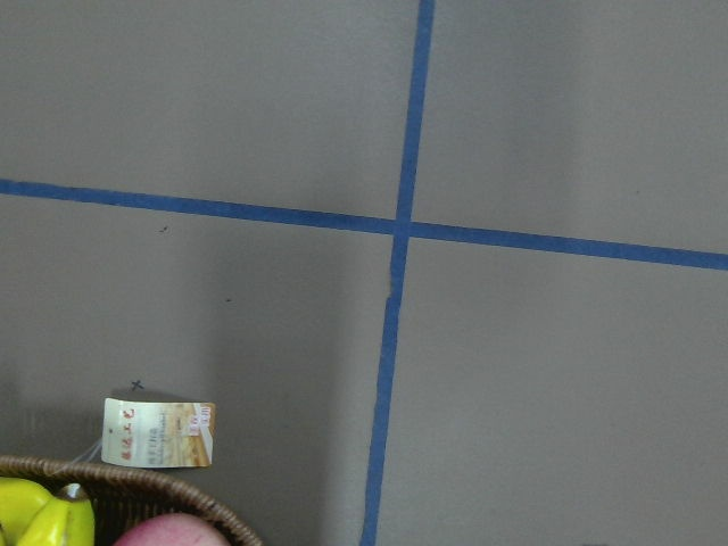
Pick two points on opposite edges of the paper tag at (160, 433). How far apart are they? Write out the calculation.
Physical size ≈ 7.0 cm
Edges: (103, 431), (211, 436)
Size in pixels = √((211 − 103)² + (436 − 431)²) = 108 px
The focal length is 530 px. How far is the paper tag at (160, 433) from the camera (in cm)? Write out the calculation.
Depth = focal length × physical size ÷ size in pixels = 530 × 7.0 ÷ 108 = 34.4 cm
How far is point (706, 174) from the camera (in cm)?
33.5
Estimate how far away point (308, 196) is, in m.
0.35
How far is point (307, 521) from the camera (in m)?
0.35
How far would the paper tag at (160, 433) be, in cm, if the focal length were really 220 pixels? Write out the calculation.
Depth = focal length × physical size ÷ size in pixels = 220 × 7.0 ÷ 108 = 14.3 cm
